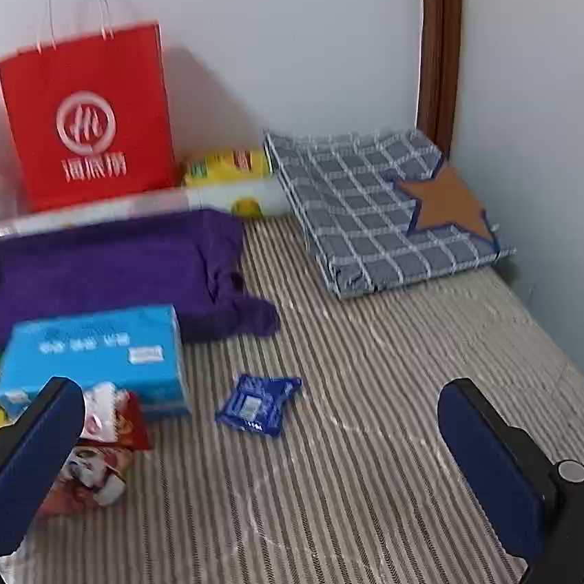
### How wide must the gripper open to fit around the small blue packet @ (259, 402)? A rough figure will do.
2 inches.

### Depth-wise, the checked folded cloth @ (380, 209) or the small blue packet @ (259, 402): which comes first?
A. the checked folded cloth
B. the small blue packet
B

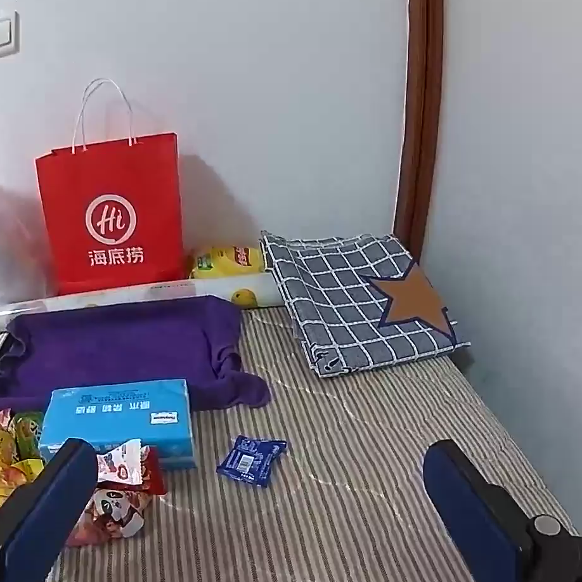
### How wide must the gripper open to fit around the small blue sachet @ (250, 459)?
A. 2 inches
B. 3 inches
A

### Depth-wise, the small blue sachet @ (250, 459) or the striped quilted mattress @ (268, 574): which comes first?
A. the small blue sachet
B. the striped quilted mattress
B

